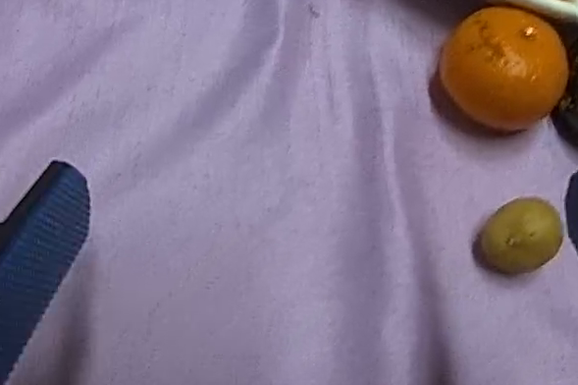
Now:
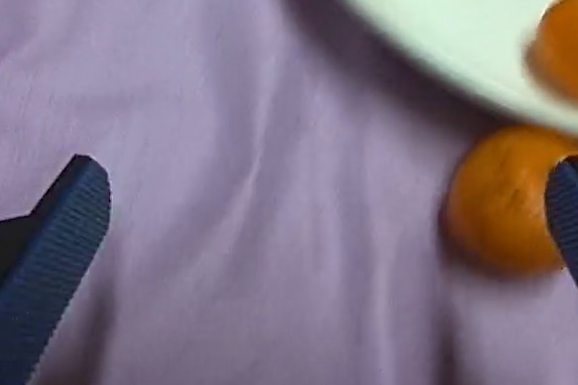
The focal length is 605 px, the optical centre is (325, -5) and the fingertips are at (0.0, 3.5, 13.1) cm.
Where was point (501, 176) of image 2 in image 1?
[481, 37]
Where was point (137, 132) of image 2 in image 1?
[178, 11]
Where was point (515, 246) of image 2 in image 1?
[496, 95]
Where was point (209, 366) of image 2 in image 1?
[243, 201]
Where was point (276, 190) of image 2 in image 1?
[296, 57]
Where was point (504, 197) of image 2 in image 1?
[483, 53]
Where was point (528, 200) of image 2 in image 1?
[502, 59]
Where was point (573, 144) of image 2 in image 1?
[538, 19]
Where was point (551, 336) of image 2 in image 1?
[533, 187]
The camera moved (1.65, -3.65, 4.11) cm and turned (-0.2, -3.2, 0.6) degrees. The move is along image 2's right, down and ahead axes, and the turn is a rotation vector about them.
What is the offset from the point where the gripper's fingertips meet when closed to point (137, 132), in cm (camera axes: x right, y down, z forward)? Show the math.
In image 1: (178, 11)
Lens distortion: large, but it mostly cancels out here
Without the rotation = (178, 11) rotated by (0.2, 3.2, -0.6) degrees = (214, 10)
Disparity in y = 10 - 132 = -122 px
Pixels from centre = 10 - (-5) = 15 px
Depth = (focal length * move down - pixels from centre * move ahead) / disparity = (605 * (-3.65) - 15 * 4.11) / (-122) = (-2208.25 - 61.65) / (-122) = -2269.9 / (-122) = 18.6 cm
Right of the camera: about -6.1 cm
Down from the camera: about 4.4 cm
Offset = (right, down, depth) - fingertips = (-6.1, 4.4, 18.6) - (0.0, 3.5, 13.1) = (-6.1, 0.9, 5.5) cm
If I closed now, would that point be between the fingertips? no
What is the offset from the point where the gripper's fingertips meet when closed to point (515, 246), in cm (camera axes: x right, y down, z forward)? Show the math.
In image 1: (496, 95)
Lens distortion: too large to triangulate
Depth: about 14.5 cm
Right of the camera: about 5.0 cm
Down from the camera: about 6.6 cm
Offset = (right, down, depth) - fingertips = (5.0, 6.6, 14.5) - (0.0, 3.5, 13.1) = (5.0, 3.1, 1.4) cm
If I closed now, would that point be between the fingertips? no
